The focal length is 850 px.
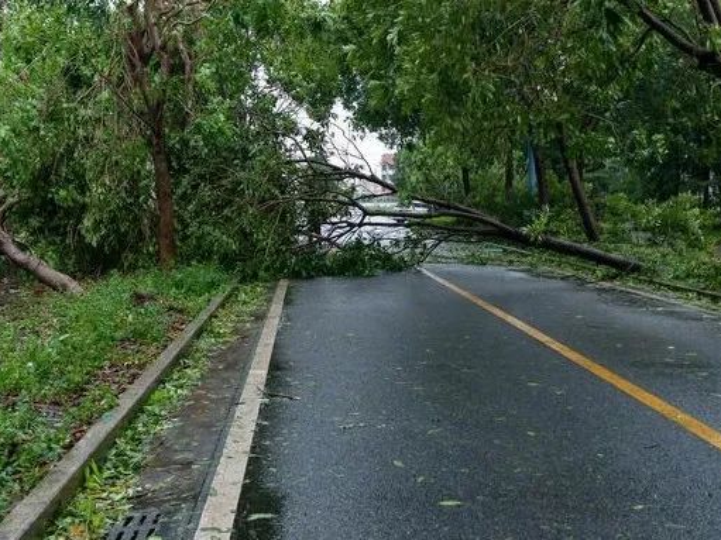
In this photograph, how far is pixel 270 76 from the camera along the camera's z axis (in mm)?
17447

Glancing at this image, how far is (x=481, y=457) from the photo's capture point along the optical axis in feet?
16.6

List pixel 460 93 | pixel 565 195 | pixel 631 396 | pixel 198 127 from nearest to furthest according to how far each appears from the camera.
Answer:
pixel 631 396
pixel 460 93
pixel 198 127
pixel 565 195

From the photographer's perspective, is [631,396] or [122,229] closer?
[631,396]

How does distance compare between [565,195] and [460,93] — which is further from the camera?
[565,195]

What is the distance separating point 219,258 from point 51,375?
906 centimetres

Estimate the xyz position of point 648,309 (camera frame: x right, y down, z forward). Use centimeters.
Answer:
(397, 54, 1171)

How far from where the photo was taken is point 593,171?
40141mm

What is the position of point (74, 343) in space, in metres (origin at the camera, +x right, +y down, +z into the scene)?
(-2.69, 0.69, 7.92)

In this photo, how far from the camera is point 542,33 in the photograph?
11407 mm

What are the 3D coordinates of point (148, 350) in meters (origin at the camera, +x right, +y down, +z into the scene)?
(-2.12, 0.80, 8.43)

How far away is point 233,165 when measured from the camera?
52.8 feet

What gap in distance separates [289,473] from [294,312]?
7014mm

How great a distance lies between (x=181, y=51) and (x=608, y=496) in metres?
12.5

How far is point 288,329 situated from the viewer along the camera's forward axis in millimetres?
10271

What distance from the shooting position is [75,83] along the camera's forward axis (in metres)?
14.4

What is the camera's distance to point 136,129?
14500 millimetres

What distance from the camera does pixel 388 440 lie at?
215 inches

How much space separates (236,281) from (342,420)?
9.38 metres

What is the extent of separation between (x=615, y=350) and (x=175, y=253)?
9.16 m

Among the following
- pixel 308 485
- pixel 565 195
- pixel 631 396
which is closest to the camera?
pixel 308 485

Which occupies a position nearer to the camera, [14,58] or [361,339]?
[361,339]

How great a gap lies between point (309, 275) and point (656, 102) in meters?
8.06
